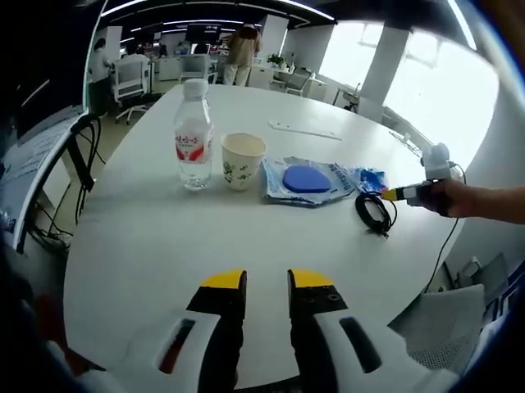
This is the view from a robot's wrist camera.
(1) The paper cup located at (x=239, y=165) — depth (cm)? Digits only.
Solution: 25.5
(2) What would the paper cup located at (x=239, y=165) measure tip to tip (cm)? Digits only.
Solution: 9.8
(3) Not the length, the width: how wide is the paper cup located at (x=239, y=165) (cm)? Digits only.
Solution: 5.8
